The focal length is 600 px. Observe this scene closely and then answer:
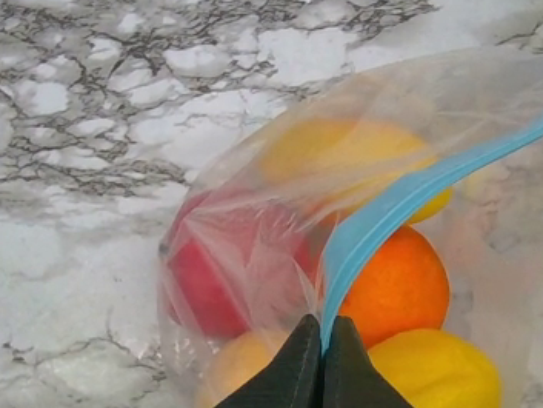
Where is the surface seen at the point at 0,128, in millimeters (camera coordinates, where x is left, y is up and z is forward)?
(155, 43, 377)

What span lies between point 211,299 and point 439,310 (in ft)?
0.365

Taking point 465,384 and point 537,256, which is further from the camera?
point 537,256

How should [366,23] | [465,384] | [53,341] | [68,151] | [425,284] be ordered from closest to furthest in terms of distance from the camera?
1. [465,384]
2. [425,284]
3. [53,341]
4. [68,151]
5. [366,23]

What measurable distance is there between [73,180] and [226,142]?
3.59 inches

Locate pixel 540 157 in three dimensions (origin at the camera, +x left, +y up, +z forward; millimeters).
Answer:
(-178, 31, 383)

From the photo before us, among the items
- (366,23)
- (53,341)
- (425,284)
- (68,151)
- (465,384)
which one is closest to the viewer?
(465,384)

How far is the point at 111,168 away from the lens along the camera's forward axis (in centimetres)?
37.2

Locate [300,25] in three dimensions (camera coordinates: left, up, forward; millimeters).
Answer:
(-20, 116, 405)

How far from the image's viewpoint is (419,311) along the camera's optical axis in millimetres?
280

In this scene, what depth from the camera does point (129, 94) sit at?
386mm

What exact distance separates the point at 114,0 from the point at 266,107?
11.8 centimetres

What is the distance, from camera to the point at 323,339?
0.402 ft

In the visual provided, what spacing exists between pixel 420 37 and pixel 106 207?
0.229 meters

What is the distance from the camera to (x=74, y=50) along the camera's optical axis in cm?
39.4

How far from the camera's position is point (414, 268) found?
0.932ft

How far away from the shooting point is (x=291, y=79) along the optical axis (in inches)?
15.49

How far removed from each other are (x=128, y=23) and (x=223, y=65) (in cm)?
6.4

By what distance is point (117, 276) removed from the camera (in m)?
0.353

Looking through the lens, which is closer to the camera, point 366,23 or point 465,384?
point 465,384

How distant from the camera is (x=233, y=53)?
39.7 cm

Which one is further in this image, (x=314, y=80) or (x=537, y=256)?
(x=314, y=80)

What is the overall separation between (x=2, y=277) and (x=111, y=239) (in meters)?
0.061
